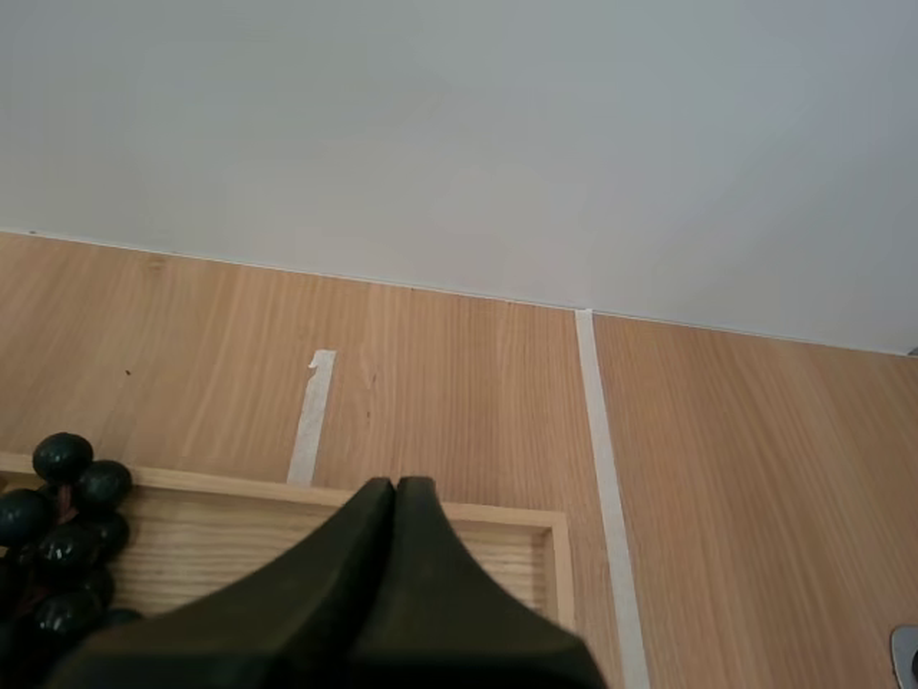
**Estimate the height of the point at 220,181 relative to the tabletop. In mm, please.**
63 mm

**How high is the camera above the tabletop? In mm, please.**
272 mm

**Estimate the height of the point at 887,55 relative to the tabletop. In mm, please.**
187 mm

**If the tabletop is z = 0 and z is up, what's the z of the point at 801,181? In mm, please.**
122 mm

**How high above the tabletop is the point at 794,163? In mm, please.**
131 mm

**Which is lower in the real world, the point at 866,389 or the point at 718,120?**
The point at 866,389

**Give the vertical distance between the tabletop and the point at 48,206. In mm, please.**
26 mm

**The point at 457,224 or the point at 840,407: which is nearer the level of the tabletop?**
The point at 840,407

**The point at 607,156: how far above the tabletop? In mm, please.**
116 mm

